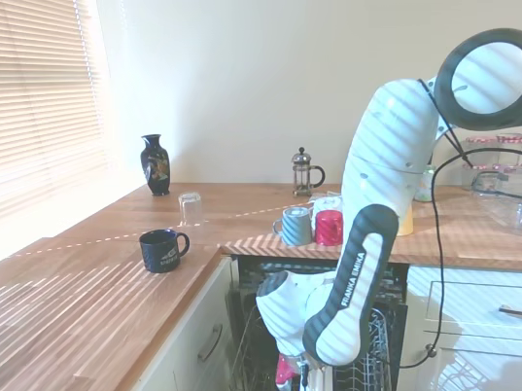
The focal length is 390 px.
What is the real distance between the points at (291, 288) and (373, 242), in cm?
18.4
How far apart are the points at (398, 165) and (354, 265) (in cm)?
14.6
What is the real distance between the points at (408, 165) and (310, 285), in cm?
25.7
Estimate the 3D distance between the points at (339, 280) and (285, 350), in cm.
21.4
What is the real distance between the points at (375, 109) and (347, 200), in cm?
13.0
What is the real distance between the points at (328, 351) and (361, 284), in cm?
11.3
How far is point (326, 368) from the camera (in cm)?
76.3
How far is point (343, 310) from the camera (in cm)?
56.0
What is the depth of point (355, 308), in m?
0.557
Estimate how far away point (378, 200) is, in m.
0.537
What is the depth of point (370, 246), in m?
0.535
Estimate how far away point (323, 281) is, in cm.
66.9
